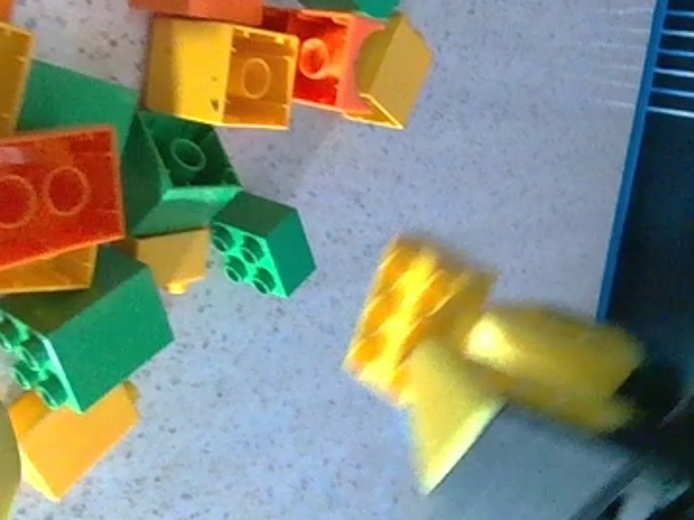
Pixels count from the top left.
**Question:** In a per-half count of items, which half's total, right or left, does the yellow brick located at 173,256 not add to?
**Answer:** right

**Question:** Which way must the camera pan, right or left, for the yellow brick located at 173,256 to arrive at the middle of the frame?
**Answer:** left

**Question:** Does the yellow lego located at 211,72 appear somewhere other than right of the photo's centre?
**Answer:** yes

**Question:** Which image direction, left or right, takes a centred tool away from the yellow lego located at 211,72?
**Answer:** right

